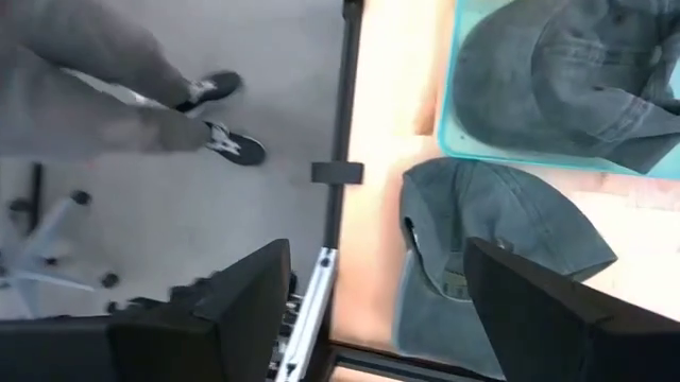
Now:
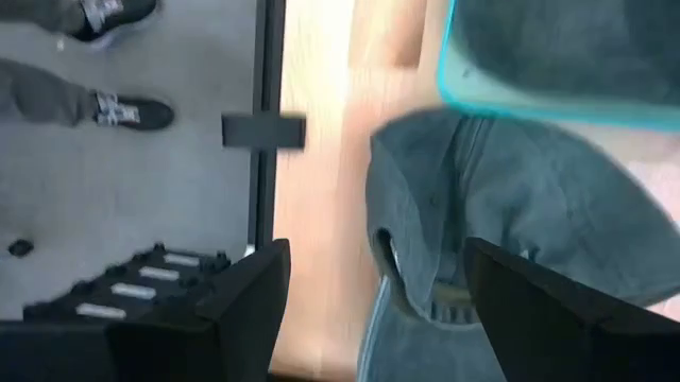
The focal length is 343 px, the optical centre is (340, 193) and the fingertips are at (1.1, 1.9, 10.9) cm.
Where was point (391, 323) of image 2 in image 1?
[415, 293]
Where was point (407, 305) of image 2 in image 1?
[425, 276]
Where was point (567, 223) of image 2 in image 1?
[530, 229]
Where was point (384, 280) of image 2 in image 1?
[408, 253]
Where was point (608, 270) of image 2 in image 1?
[557, 258]
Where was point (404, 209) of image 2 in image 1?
[422, 216]
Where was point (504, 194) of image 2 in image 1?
[485, 207]
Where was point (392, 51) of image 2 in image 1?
[415, 125]
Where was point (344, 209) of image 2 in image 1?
[386, 222]
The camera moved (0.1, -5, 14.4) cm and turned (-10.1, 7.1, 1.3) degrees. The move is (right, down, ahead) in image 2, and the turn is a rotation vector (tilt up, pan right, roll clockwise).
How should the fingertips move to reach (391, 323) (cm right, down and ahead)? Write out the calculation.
Same point in image 1: (415, 293)
Lens distortion: small
Corrected for the turn = (415, 293) rotated by (10.1, -7.1, -1.3) degrees = (371, 228)
Parallax in y = 228 - 323 = -95 px
Pixels from centre = 228 - 193 = 35 px
Depth = (focal length * move down - pixels from centre * move ahead) / parallax = (343 * (-5) - 35 * 14.4) / (-95) = (-1715 - 504) / (-95) = -2219 / (-95) = 23.4 cm
Right of the camera = (x - centre x) * depth / focal length = (391 - 340) * 23.4 / 343 = 3.5 cm
Down from the camera = (y - centre y) * depth / focal length = (323 - 193) * 23.4 / 343 = 8.9 cm
From the fingertips = (right, down, depth) - fingertips = (3.5, 8.9, 23.4) - (1.1, 1.9, 10.9) = (2.4, 7.0, 12.5) cm
Would closing now pinch that exact spot? no
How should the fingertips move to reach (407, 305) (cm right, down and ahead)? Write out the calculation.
Same point in image 1: (425, 276)
Lens distortion: small
Corrected for the turn = (425, 276) rotated by (10.1, -7.1, -1.3) degrees = (380, 211)
Parallax in y = 211 - 305 = -94 px
Pixels from centre = 211 - 193 = 18 px
Depth = (focal length * move down - pixels from centre * move ahead) / parallax = (343 * (-5) - 18 * 14.4) / (-94) = (-1715 - 259.2) / (-94) = -1974.2 / (-94) = 21.0 cm
Right of the camera = (x - centre x) * depth / focal length = (407 - 340) * 21.0 / 343 = 4.1 cm
Down from the camera = (y - centre y) * depth / focal length = (305 - 193) * 21.0 / 343 = 6.9 cm
From the fingertips = (right, down, depth) - fingertips = (4.1, 6.9, 21.0) - (1.1, 1.9, 10.9) = (3.0, 5.0, 10.1) cm
Would closing now pinch that exact spot? no
